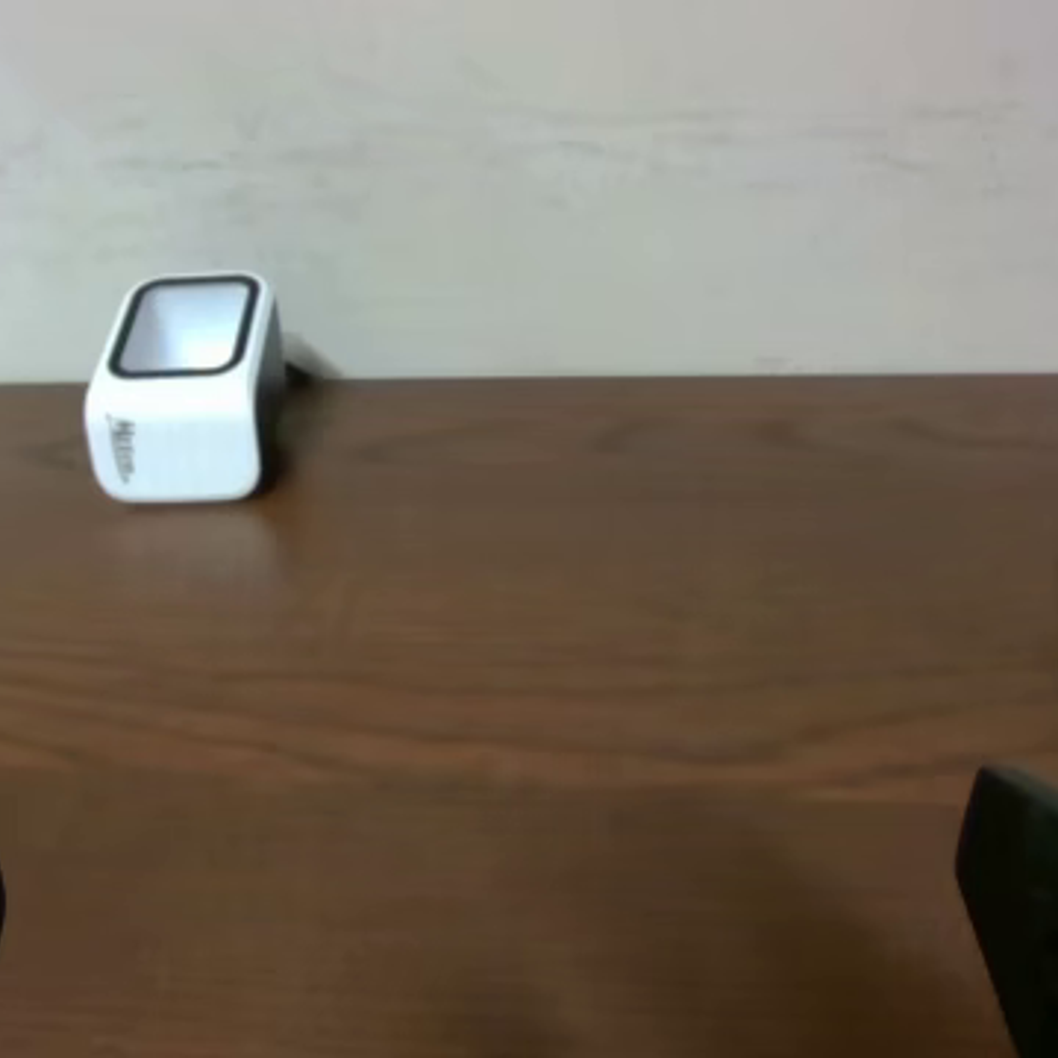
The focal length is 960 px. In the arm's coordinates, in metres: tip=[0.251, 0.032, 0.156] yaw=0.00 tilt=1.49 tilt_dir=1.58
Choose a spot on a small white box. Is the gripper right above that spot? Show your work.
Small white box: pixel (186, 386)
Spot straight below the gripper: below the picture
Gap right in the picture ≈ -0.139 m
Gap up in the picture ≈ 0.371 m
Picture right, in the arm's axes = (cos(yaw), sin(yaw)) = (cos(0.00), sin(0.00)) = (1.000, 0.000)
Picture up, in the arm's axes = (-sin(yaw), cos(yaw)) = (0.000, 1.000)
Move = gap right × picture right + gap up × picture up = -0.139 × (1.000, 0.000) + 0.371 × (0.000, 1.000) = (-0.139, 0.371) m
Goal = tip + move = (0.251, 0.032) + (-0.139, 0.371) = (0.112, 0.403) m
Length of the move = √((-0.139)² + 0.371²) = 0.396 m
Lined up (within 0.02 m)? 0.396 ≥ 0.02, so no
